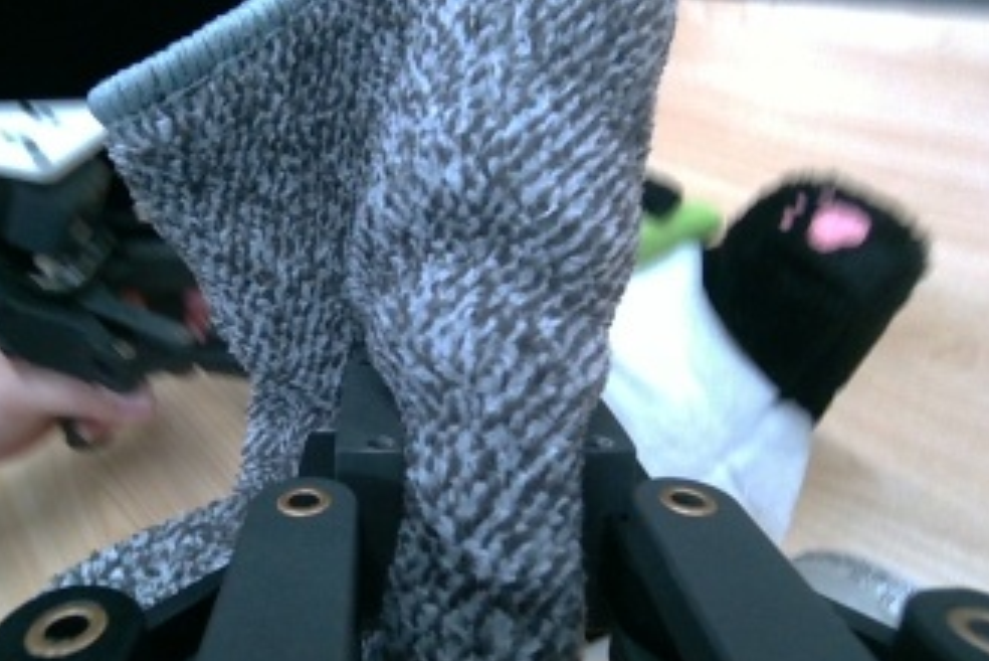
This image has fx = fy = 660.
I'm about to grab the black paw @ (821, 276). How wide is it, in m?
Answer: 0.048 m
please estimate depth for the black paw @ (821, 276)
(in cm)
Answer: 16.7 cm
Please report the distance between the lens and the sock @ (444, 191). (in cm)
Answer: 7.6 cm
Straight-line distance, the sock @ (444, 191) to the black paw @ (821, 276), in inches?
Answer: 5.4 in
